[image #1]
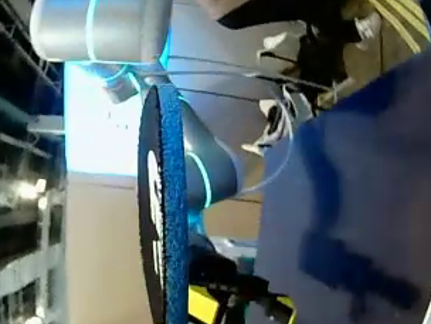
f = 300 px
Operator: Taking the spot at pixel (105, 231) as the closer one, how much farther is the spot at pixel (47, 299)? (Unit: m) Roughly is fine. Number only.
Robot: 5.4
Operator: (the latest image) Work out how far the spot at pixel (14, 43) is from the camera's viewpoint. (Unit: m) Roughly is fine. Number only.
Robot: 6.4
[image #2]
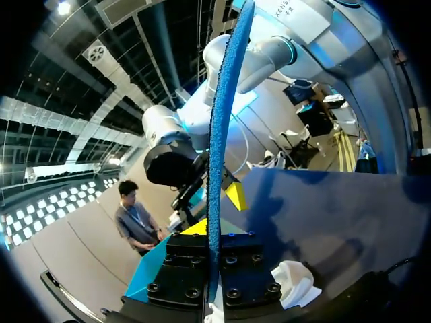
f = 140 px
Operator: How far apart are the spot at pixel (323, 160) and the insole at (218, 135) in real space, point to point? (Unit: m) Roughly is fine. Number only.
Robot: 2.0
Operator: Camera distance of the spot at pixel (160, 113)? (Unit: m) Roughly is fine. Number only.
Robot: 0.3
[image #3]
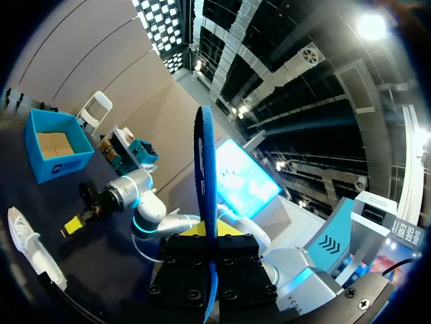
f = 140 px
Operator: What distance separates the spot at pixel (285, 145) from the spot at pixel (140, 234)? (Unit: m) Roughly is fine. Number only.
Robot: 8.2
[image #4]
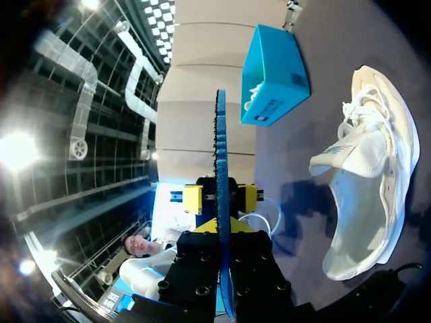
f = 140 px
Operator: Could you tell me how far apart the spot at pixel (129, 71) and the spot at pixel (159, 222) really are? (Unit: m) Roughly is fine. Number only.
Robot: 5.9
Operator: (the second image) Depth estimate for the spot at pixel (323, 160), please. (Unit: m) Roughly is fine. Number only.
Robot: 1.5
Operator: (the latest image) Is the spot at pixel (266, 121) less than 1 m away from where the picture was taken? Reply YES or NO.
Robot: YES
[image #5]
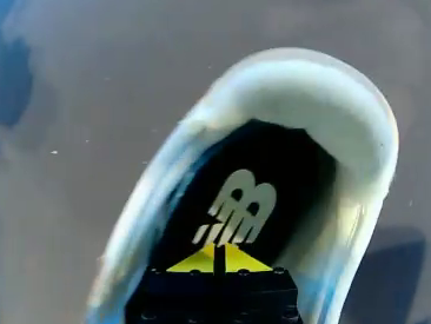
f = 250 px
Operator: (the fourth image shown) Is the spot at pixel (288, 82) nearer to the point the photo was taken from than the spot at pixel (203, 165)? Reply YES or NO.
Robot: YES
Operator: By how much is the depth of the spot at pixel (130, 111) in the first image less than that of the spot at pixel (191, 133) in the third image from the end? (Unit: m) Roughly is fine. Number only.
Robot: 0.4
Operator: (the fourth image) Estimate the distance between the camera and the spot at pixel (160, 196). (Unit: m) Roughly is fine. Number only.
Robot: 1.8
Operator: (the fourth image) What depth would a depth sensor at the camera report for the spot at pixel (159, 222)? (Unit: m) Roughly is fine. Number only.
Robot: 1.6
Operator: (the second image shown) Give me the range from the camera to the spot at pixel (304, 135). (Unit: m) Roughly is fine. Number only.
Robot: 1.7
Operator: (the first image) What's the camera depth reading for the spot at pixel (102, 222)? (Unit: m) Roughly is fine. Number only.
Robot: 2.2
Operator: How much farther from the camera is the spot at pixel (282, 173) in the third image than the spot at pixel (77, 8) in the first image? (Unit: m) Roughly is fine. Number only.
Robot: 8.4
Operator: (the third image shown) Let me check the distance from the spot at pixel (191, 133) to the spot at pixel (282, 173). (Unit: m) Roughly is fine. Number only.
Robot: 8.1
